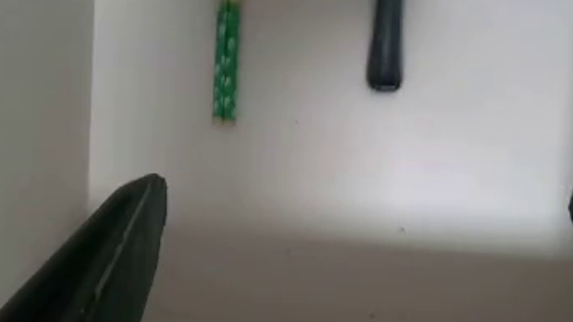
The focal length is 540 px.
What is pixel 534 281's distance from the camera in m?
0.349

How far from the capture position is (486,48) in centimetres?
35.3

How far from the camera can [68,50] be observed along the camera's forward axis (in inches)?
12.97

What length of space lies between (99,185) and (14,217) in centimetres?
7.7

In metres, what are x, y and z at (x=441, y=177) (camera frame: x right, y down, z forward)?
(0.103, 0.011, 0.352)

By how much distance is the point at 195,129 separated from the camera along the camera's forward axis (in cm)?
36.0

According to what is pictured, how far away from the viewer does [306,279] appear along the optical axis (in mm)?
357

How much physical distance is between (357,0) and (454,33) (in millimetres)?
67

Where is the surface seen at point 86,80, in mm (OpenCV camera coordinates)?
(-123, -49, 352)

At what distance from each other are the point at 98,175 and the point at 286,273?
0.137 meters

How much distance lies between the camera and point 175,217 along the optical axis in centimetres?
36.1

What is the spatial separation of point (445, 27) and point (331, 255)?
0.548ft

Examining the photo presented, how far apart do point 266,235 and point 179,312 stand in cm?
7.8

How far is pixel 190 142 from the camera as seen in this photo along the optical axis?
360 millimetres

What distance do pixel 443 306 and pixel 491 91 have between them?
14.6 centimetres

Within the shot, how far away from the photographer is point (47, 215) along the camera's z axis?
1.025 ft

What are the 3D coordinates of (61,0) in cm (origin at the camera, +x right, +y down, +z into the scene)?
(-12.3, -8.8, 31.8)

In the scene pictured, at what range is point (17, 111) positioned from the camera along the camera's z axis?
0.281 metres
